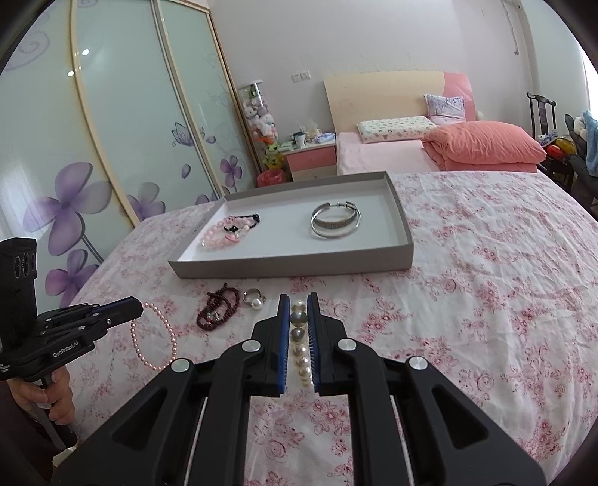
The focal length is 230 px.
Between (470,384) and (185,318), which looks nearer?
(470,384)

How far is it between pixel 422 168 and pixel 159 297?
4.253ft

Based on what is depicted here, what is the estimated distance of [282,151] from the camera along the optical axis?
192.2 cm

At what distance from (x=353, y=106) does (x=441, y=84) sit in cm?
93.2

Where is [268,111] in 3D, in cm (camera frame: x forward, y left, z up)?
(192.6, 28.4, 124.6)

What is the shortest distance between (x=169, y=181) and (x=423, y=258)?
1.39 m

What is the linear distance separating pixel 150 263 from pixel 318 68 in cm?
216.7

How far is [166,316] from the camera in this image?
0.26 meters

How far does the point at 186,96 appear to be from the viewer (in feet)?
4.06

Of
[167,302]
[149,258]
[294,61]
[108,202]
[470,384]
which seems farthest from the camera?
[294,61]

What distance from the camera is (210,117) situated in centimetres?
157.2

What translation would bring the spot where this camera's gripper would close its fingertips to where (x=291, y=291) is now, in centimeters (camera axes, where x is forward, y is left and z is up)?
(12.1, 0.9, -1.7)

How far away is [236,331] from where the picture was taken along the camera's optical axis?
0.22m

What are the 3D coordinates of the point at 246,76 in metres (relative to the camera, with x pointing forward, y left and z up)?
(1.814, 0.512, 1.648)

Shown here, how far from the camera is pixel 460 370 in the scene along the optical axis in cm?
12.7

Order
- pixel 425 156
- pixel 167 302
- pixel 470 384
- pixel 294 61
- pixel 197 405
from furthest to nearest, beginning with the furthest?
pixel 294 61, pixel 425 156, pixel 167 302, pixel 470 384, pixel 197 405

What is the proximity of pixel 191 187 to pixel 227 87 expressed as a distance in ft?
3.97

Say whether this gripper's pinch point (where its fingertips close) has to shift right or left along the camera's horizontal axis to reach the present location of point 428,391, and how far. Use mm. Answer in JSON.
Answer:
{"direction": "right", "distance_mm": 39}

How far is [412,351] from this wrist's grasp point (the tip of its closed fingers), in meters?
0.11

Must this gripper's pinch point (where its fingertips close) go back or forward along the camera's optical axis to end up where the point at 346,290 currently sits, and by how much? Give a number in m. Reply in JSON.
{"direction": "forward", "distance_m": 0.103}

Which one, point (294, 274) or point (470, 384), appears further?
point (294, 274)

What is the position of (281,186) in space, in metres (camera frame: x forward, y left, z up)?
(0.425, 0.032, 0.105)

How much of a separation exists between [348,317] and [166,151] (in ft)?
4.71

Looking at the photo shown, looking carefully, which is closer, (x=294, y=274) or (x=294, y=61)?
(x=294, y=274)

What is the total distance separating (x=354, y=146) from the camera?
63.61 inches

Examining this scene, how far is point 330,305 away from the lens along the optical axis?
222 mm

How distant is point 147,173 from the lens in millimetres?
1036
